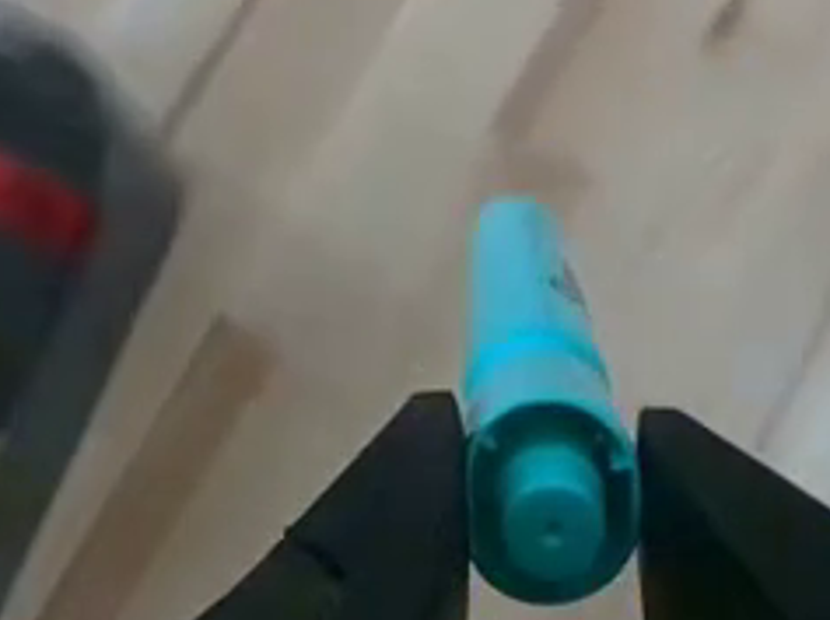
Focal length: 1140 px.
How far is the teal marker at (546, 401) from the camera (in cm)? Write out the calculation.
Actual size ≈ 1.4 cm
Endpoints: (463, 405), (610, 398)
Size in pixels = √((610 - 463)² + (405 - 398)²) = 147 px
Distance = focal length × actual size / size in pixels = 1140 × 1.4 / 147 = 10.9 cm
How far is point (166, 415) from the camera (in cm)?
35.7
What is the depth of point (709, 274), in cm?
34.7
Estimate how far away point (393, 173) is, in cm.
36.3
